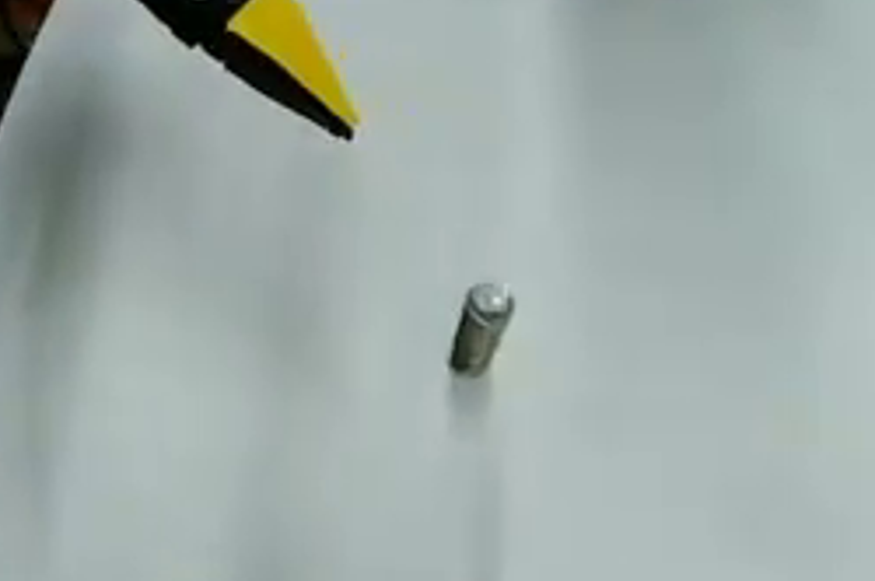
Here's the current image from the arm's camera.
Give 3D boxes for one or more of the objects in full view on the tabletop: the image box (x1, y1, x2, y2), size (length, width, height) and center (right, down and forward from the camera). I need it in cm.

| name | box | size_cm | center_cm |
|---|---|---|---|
| small metal cylinder | [448, 284, 514, 378] | [1.5, 1.1, 5.7] | [1.4, 1.7, 25.6] |

